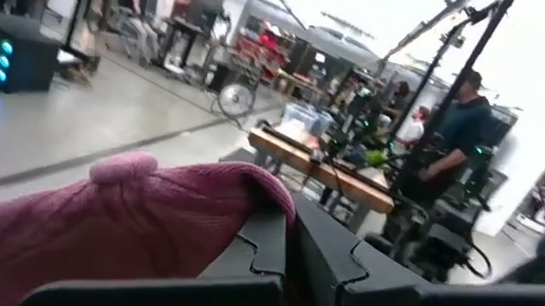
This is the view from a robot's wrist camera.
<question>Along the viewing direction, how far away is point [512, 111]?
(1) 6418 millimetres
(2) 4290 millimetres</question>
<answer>(2)</answer>
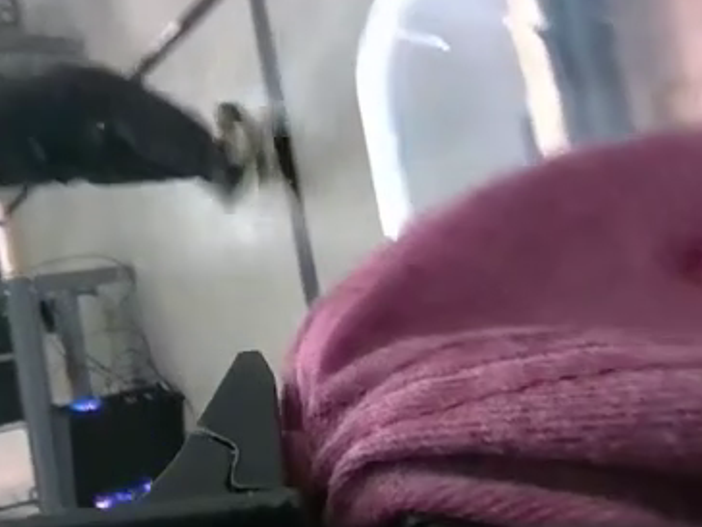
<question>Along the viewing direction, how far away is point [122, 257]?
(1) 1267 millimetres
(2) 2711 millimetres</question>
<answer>(2)</answer>
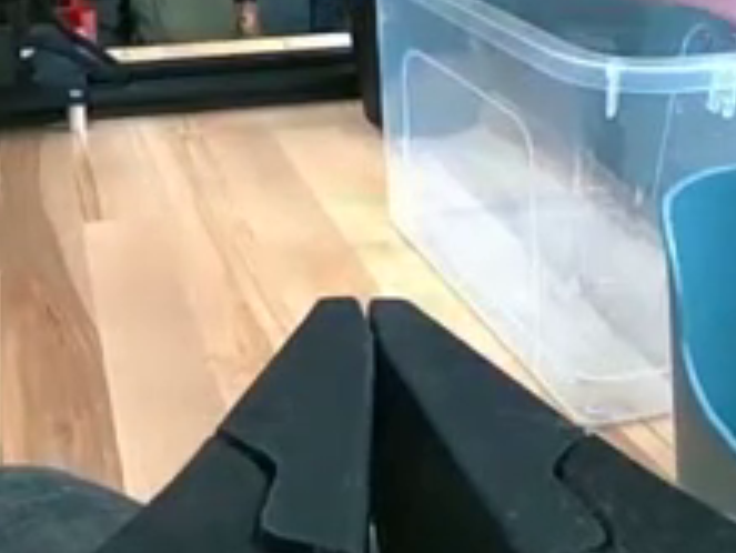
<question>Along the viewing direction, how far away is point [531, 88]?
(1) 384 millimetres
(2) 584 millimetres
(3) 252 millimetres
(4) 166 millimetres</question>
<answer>(1)</answer>
